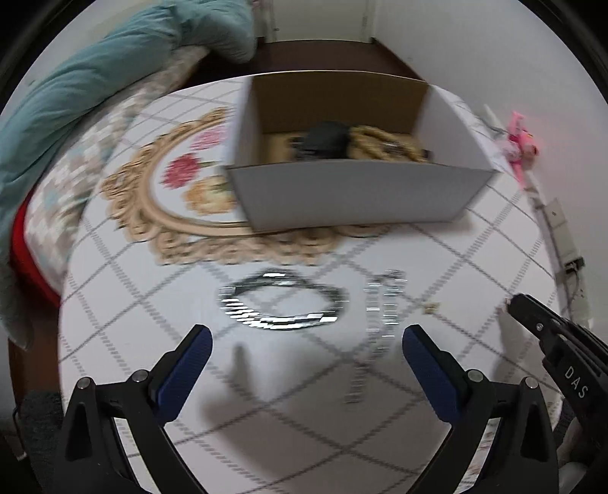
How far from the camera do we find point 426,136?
0.19 m

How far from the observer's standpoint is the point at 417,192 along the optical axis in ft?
0.45

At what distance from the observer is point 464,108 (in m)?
0.26

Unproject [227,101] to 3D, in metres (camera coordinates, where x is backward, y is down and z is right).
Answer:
(-0.249, -0.212, -0.106)

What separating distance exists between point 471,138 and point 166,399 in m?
0.24

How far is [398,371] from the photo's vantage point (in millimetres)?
137

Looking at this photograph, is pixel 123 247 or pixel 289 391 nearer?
pixel 289 391

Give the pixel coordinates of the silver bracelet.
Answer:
(281, 304)

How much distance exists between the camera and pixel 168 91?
36.1cm

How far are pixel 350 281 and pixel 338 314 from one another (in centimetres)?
2.4

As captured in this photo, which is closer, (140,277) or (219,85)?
(140,277)

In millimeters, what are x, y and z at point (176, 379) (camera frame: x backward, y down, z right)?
(-70, 46, -50)

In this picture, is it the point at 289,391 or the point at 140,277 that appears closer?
the point at 289,391

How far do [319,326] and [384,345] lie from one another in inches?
1.84

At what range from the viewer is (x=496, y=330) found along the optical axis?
0.466ft

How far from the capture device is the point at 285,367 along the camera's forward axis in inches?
5.49

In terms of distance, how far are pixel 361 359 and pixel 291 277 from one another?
74mm

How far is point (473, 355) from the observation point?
0.14m
